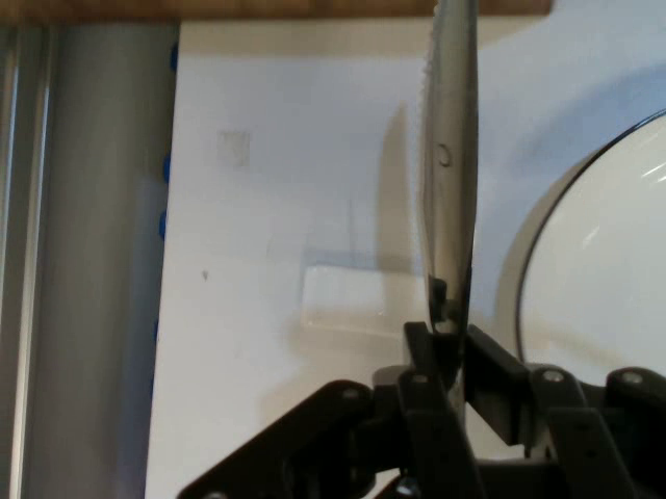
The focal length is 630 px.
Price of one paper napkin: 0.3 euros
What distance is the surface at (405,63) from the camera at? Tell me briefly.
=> 314 millimetres from the camera.
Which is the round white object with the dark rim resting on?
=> The white surface.
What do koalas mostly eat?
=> Eucalyptus leaves.
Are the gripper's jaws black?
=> Yes, they are.
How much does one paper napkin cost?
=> One paper napkin costs 0.3 euros.
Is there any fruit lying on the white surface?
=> No, there isn't.
